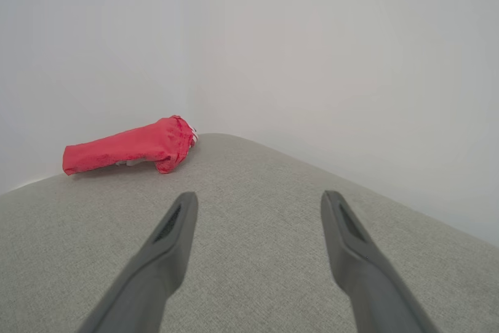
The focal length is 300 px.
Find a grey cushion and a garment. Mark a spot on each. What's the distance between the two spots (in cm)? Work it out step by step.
Grey cushion: pixel (24, 261), depth: about 31.6 cm
Garment: pixel (158, 143), depth: about 46.8 cm
Offset in the image plane: about 16.9 cm
Depth offset = 46.8 - 31.6 = 15.2 cm
Distance = sqrt(offset in the image plane^2 + depth offset^2) = sqrt(16.9^2 + 15.2^2) = 22.7 cm
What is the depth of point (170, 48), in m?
0.941
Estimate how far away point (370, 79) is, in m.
0.543
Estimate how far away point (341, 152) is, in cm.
63.5
